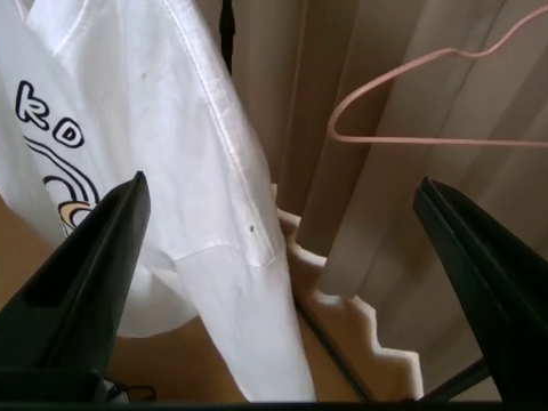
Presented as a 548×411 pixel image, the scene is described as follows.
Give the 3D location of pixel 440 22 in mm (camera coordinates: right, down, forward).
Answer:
(231, -255, 516)

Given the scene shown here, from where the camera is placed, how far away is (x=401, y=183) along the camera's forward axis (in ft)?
2.73

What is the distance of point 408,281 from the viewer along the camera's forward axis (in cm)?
99.9

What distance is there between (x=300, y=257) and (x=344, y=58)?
708mm

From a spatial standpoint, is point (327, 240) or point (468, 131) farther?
point (327, 240)

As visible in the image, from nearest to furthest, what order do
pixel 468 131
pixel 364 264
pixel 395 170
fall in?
pixel 468 131 < pixel 395 170 < pixel 364 264

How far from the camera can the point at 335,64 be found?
0.83 metres

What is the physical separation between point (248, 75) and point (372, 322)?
0.87 m

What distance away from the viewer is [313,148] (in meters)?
1.06

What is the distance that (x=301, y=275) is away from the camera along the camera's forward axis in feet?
4.09

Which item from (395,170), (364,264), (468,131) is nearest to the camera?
(468,131)

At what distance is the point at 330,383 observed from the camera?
3.457ft

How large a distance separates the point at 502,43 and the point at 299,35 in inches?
17.98

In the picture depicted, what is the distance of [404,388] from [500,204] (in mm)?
664

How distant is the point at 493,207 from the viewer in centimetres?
66.3

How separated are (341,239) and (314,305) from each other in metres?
0.26

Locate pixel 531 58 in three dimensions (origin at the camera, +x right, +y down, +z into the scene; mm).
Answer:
(341, -195, 496)

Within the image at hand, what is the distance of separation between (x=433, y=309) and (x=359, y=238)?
0.879 feet

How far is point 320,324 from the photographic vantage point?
45.19 inches

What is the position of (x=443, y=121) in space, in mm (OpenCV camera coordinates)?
(297, -147, 654)

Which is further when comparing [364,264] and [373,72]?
[364,264]

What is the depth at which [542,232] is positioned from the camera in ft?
2.01
